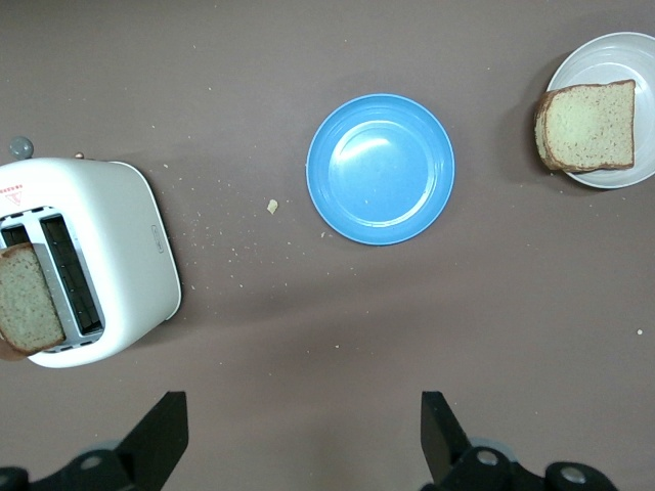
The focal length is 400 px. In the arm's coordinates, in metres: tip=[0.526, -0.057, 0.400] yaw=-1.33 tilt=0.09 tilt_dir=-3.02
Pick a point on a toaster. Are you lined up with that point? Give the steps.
Toaster: at (87, 214)
Where the gripper would land: (326, 243)
Offset right in the image ≈ -0.238 m
Offset up in the image ≈ 0.061 m
Image right, in the arm's axes = (cos(yaw), sin(yaw)) = (cos(-1.33), sin(-1.33)) = (0.238, -0.971)
Image up, in the arm's axes = (-sin(yaw), cos(yaw)) = (0.971, 0.238)
Move = offset right * image right + offset up * image up = -0.238 * (0.238, -0.971) + 0.061 * (0.971, 0.238) = (0.003, 0.246) m
New position = tip + move = (0.526, -0.057) + (0.003, 0.246) = (0.529, 0.189) m
Distance to move = sqrt(0.003^2 + 0.246^2) = 0.246 m
Lined up (within 0.02 m)? 0.246 >= 0.02, so no
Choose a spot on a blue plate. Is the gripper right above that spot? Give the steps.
Blue plate: at (381, 159)
Where the gripper would land: (326, 243)
Offset right in the image ≈ 0.077 m
Offset up in the image ≈ 0.115 m
Image right, in the arm's axes = (cos(yaw), sin(yaw)) = (cos(-1.33), sin(-1.33)) = (0.238, -0.971)
Image up, in the arm's axes = (-sin(yaw), cos(yaw)) = (0.971, 0.238)
Move = offset right * image right + offset up * image up = 0.077 * (0.238, -0.971) + 0.115 * (0.971, 0.238) = (0.130, -0.047) m
New position = tip + move = (0.526, -0.057) + (0.130, -0.047) = (0.656, -0.104) m
Distance to move = sqrt(0.130^2 + (-0.047)^2) = 0.138 m
Lined up (within 0.02 m)? 0.138 >= 0.02, so no
